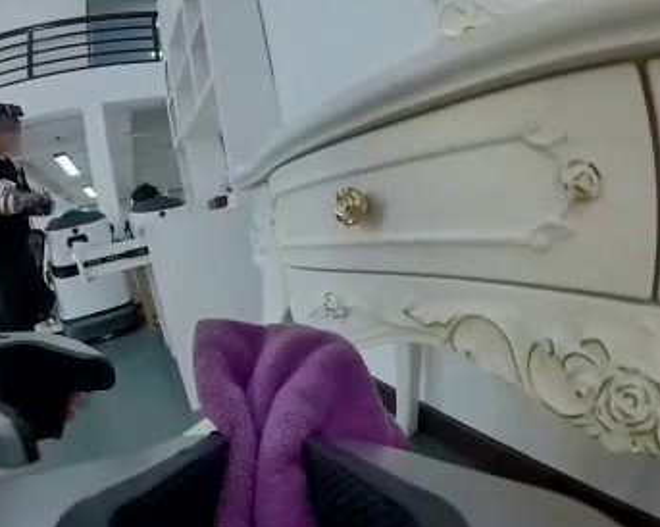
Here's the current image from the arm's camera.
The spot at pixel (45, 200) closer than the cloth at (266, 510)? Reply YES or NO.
NO
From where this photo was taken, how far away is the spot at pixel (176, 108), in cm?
147.7 centimeters
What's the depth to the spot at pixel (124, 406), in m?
0.969 meters
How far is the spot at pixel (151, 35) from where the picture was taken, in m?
2.727 meters
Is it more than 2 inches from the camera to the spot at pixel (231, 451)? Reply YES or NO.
YES
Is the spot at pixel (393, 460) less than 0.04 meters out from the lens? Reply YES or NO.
NO
